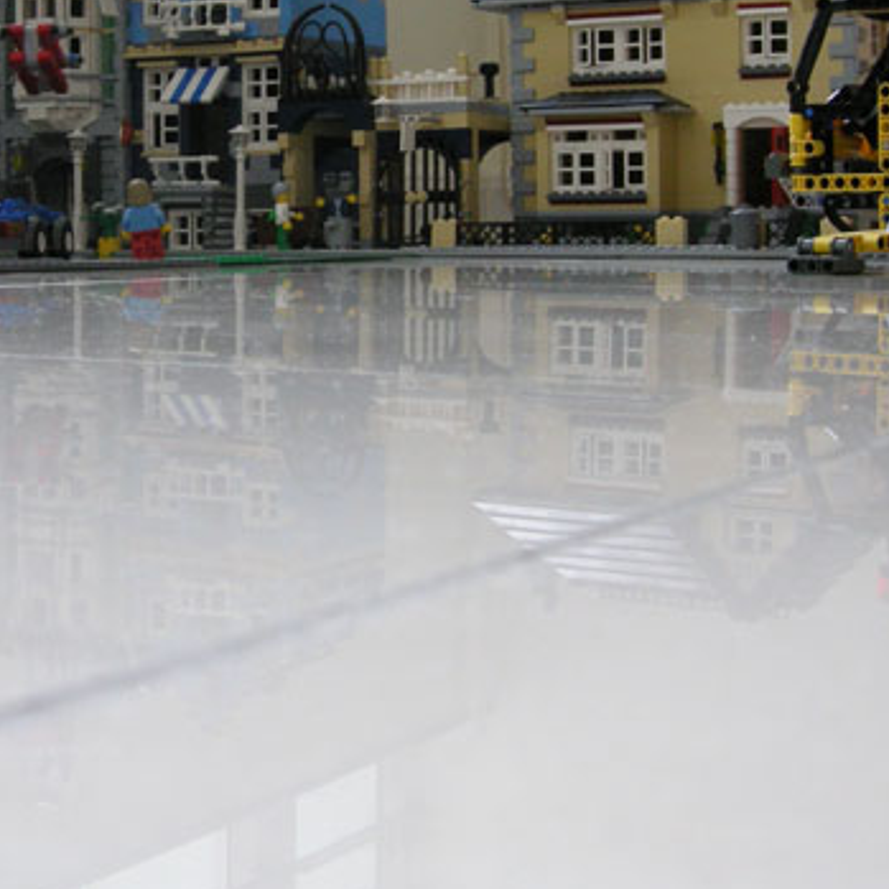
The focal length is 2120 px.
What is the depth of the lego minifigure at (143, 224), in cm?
107.0
